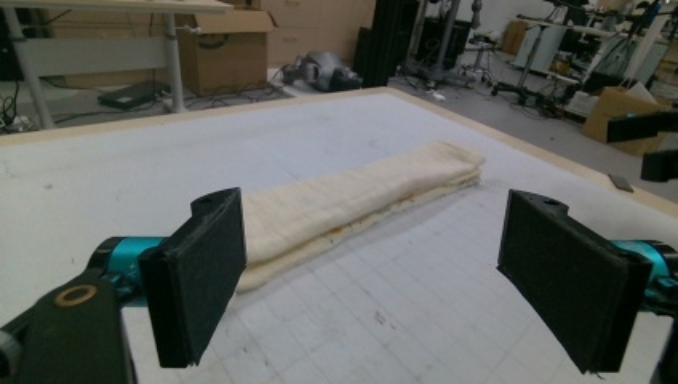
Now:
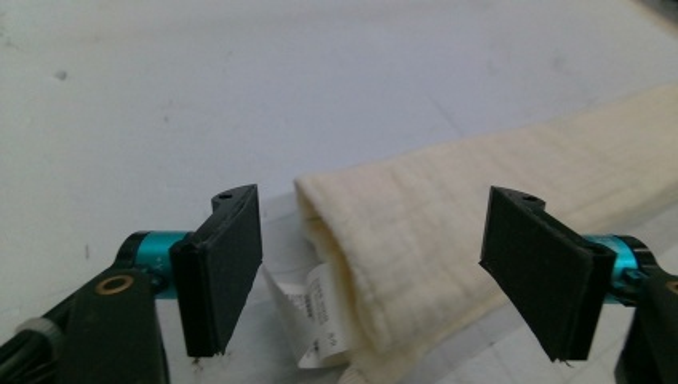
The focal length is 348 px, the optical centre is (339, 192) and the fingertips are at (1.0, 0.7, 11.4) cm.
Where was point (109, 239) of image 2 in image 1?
[85, 254]
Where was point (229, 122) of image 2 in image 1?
[158, 195]
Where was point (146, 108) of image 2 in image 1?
[104, 195]
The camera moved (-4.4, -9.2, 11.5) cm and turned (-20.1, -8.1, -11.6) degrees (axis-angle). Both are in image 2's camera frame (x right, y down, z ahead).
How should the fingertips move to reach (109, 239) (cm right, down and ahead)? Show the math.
In image 1: (85, 254)
Lens distortion: small
Corrected for the turn = (85, 254) rotated by (20.1, 8.1, 11.6) degrees = (154, 87)
Parallax in y = 87 - 239 = -152 px
Pixels from centre = 87 - 192 = -105 px
Depth = (focal length · move down - pixels from centre · move ahead) / parallax = (348 · (-9.2) - (-105) · 11.5) / (-152) = (-3201.6 - (-1207.5)) / (-152) = -1994.1 / (-152) = 13.1 cm
Right of the camera = (x - centre x) · depth / focal length = (109 - 339) · 13.1 / 348 = -8.7 cm
Down from the camera = (y - centre y) · depth / focal length = (239 - 192) · 13.1 / 348 = 1.8 cm
Offset = (right, down, depth) - fingertips = (-8.7, 1.8, 13.1) - (1.0, 0.7, 11.4) = (-9.7, 1.1, 1.7) cm
Is that point where the fingertips would close? no
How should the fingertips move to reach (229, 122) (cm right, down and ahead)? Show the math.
In image 1: (158, 195)
Lens distortion: small
Corrected for the turn = (158, 195) rotated by (20.1, 8.1, 11.6) degrees = (221, 39)
Parallax in y = 39 - 122 = -83 px
Pixels from centre = 39 - 192 = -153 px
Depth = (focal length · move down - pixels from centre · move ahead) / parallax = (348 · (-9.2) - (-153) · 11.5) / (-83) = (-3201.6 - (-1759.5)) / (-83) = -1442.1 / (-83) = 17.4 cm
Right of the camera = (x - centre x) · depth / focal length = (229 - 339) · 17.4 / 348 = -5.5 cm
Down from the camera = (y - centre y) · depth / focal length = (122 - 192) · 17.4 / 348 = -3.5 cm
Offset = (right, down, depth) - fingertips = (-5.5, -3.5, 17.4) - (1.0, 0.7, 11.4) = (-6.5, -4.2, 6.0) cm
Is that point where the fingertips would close? no
